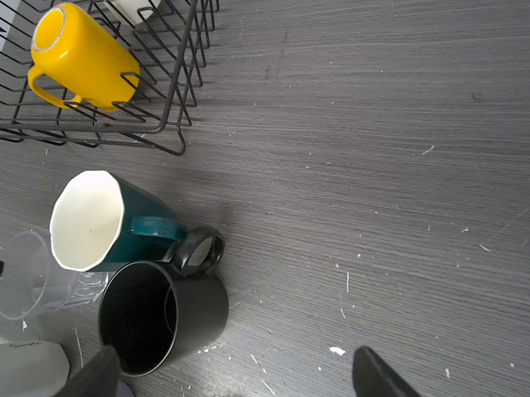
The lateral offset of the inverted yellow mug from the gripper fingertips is 173 millimetres to the left.
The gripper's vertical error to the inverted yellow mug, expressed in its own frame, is 73 millimetres up.
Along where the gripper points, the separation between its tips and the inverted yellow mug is 279 millimetres.
